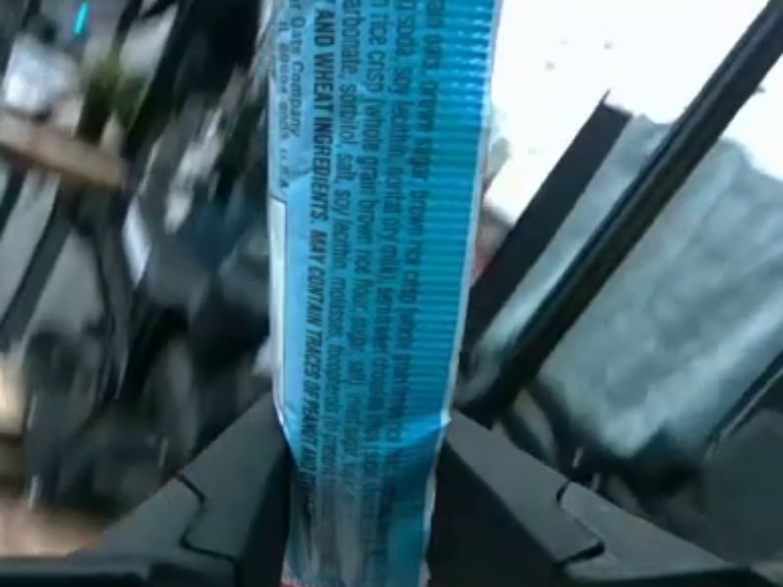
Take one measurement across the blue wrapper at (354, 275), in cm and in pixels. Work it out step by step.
Actual span ≈ 2.3 cm
Edge pixels: (272, 267), (468, 288)
Apparent span = √((468 − 272)² + (288 − 267)²) = 197 px
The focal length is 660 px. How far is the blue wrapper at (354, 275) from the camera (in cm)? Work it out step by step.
Distance = focal length × actual span / apparent span = 660 × 2.3 / 197 = 7.7 cm
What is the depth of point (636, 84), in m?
2.860
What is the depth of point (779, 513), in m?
2.043
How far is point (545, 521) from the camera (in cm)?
6.6
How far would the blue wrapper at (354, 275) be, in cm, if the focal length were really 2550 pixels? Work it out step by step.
Distance = focal length × actual span / apparent span = 2550 × 2.3 / 197 = 29.8 cm
